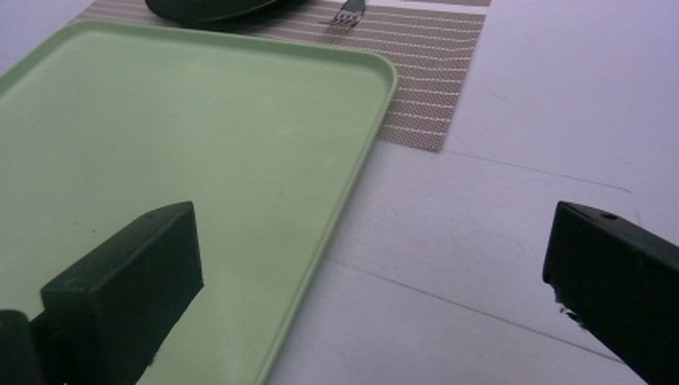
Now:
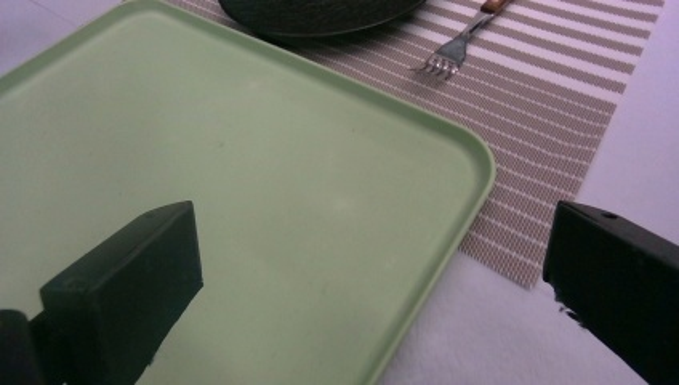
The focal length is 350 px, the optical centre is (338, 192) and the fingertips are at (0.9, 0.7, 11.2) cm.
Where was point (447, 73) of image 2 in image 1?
[353, 22]
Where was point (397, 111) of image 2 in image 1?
[316, 56]
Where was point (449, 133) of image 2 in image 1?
[359, 62]
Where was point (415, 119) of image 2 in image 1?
[331, 59]
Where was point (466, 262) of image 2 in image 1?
[387, 147]
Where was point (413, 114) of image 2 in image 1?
[329, 55]
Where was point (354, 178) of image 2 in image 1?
[291, 112]
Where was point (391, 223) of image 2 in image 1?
[325, 135]
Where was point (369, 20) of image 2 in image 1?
out of view
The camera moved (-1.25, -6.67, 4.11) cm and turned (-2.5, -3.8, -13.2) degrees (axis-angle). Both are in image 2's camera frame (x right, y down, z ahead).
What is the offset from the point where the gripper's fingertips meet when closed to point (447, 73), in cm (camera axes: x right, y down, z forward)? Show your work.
Match in image 1: (353, 22)
Lens distortion: small
With the camera's turn undone = (353, 22) rotated by (2.5, 3.8, 13.2) degrees = (418, 12)
Shift in y = 12 - 73 = -61 px
Pixels from centre = 12 - 192 = -180 px
Depth = (focal length * move down - pixels from centre * move ahead) / shift = (350 * (-6.67) - (-180) * 4.11) / (-61) = (-2334.5 - (-739.8)) / (-61) = -1594.7 / (-61) = 26.1 cm
Right of the camera = (x - centre x) * depth / focal length = (447 - 338) * 26.1 / 350 = 8.1 cm
Down from the camera = (y - centre y) * depth / focal length = (73 - 192) * 26.1 / 350 = -8.9 cm
Offset = (right, down, depth) - fingertips = (8.1, -8.9, 26.1) - (0.9, 0.7, 11.2) = (7.2, -9.6, 14.9) cm
Would the fingertips close on that exact spot? no
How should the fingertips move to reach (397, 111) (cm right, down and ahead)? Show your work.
Match in image 1: (316, 56)
Lens distortion: small
With the camera's turn undone = (316, 56) rotated by (2.5, 3.8, 13.2) degrees = (373, 39)
Shift in y = 39 - 111 = -72 px
Pixels from centre = 39 - 192 = -153 px
Depth = (focal length * move down - pixels from centre * move ahead) / shift = (350 * (-6.67) - (-153) * 4.11) / (-72) = (-2334.5 - (-628.83)) / (-72) = -1705.67 / (-72) = 23.7 cm
Right of the camera = (x - centre x) * depth / focal length = (397 - 338) * 23.7 / 350 = 4.0 cm
Down from the camera = (y - centre y) * depth / focal length = (111 - 192) * 23.7 / 350 = -5.5 cm
Offset = (right, down, depth) - fingertips = (4.0, -5.5, 23.7) - (0.9, 0.7, 11.2) = (3.1, -6.2, 12.5) cm
Would the fingertips close on that exact spot? no
